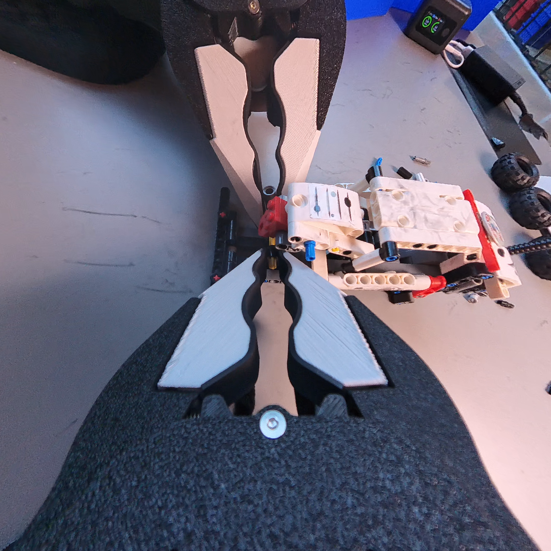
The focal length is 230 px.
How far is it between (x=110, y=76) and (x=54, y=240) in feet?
0.49

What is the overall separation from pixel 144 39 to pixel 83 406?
29.3 centimetres

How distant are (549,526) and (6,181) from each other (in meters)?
0.45

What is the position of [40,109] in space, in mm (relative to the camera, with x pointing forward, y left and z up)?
(170, 172, 122)

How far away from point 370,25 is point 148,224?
49.2cm

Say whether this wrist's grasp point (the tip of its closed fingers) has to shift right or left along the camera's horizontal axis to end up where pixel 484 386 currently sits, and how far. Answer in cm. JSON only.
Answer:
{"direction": "right", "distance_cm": 17.8}

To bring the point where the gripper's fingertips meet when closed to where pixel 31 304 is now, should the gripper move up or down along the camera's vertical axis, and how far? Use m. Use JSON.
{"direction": "down", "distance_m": 0.031}

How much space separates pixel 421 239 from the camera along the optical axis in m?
0.12

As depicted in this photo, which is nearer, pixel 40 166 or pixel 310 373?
pixel 310 373

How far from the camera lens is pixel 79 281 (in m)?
0.14

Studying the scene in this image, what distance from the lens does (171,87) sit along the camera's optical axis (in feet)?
0.70

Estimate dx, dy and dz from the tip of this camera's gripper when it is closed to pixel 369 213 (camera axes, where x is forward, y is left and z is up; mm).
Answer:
(-21, -53, 21)

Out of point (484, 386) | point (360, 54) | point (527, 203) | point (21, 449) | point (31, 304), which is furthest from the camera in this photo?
point (360, 54)

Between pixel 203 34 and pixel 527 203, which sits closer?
pixel 203 34

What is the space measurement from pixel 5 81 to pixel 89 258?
0.16 m

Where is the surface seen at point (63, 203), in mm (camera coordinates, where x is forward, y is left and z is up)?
(152, 140, 48)

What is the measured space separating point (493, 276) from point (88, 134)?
0.29 metres

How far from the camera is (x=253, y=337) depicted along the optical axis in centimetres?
7.8

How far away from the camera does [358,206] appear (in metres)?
0.12

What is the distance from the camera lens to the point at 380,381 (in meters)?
0.07

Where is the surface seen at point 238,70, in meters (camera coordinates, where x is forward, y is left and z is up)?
(0.123, 0.020, 0.109)

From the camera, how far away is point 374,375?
66mm

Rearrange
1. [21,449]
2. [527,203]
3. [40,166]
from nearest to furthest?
[21,449] → [40,166] → [527,203]

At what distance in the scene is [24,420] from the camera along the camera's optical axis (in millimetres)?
113

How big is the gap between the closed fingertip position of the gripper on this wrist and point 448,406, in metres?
0.11

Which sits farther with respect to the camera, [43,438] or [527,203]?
[527,203]

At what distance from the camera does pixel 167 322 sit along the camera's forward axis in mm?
83
